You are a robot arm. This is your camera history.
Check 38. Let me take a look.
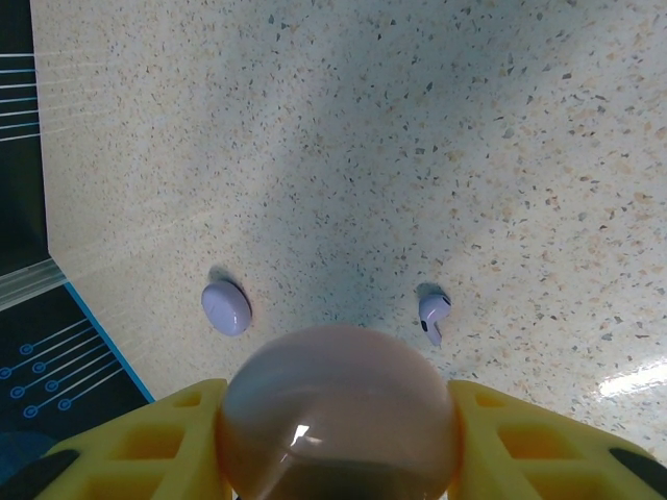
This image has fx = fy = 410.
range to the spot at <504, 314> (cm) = 19.6
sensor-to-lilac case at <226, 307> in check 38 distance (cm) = 32.7
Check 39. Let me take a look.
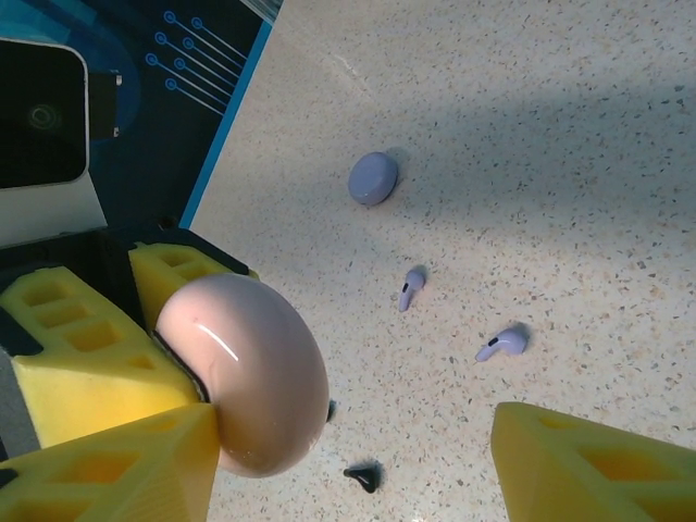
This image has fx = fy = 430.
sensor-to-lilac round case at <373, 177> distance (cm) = 37.0
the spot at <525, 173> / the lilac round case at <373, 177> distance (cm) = 12.8
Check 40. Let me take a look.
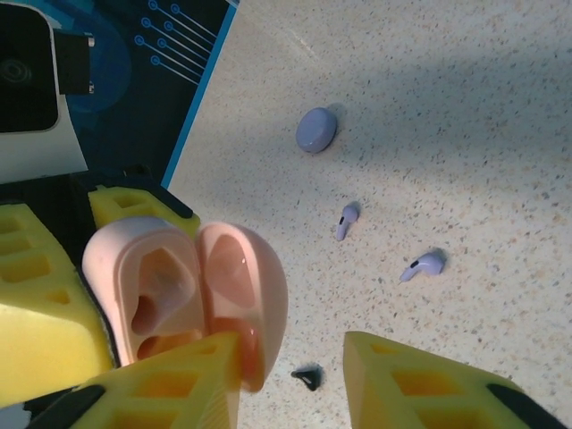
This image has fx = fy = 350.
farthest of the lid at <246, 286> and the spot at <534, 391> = spot at <534, 391>
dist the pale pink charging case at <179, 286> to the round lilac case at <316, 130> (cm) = 30.2
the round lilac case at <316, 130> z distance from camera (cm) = 36.0
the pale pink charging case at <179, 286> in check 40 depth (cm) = 8.4
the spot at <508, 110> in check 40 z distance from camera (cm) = 24.0
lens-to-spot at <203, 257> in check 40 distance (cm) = 8.8
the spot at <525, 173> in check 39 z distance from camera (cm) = 29.1
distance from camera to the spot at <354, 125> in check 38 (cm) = 20.6
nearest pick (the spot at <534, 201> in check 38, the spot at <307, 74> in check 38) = spot at <534, 201> in check 38
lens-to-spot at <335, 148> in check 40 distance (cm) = 36.0
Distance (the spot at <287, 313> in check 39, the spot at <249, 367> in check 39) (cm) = 1.4
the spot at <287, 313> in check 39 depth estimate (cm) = 9.4
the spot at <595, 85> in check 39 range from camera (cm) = 27.5
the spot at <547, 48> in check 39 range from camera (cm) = 31.0
